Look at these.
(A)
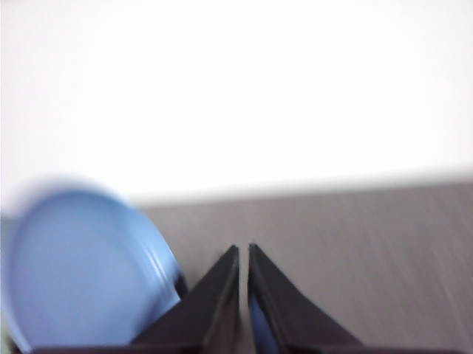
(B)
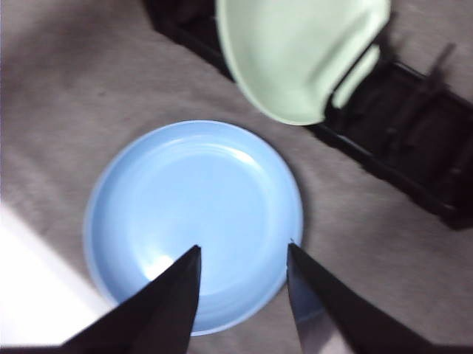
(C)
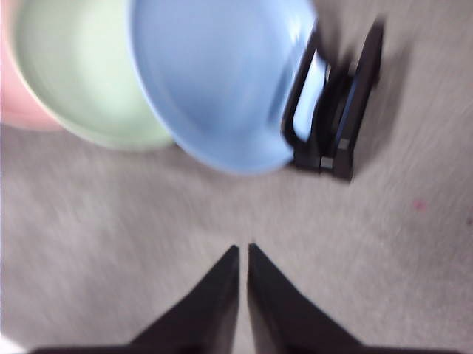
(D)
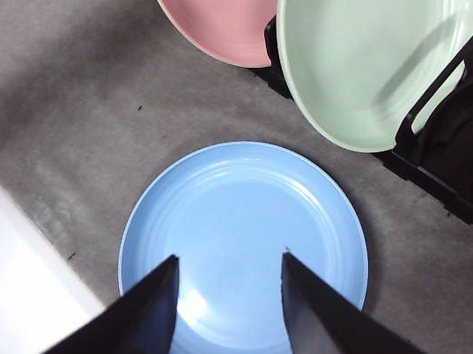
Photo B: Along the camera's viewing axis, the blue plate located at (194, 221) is 33 centimetres out.
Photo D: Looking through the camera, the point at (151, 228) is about 35 centimetres away.
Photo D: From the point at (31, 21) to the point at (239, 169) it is 32 centimetres.
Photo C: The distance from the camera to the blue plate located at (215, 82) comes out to 29 centimetres.
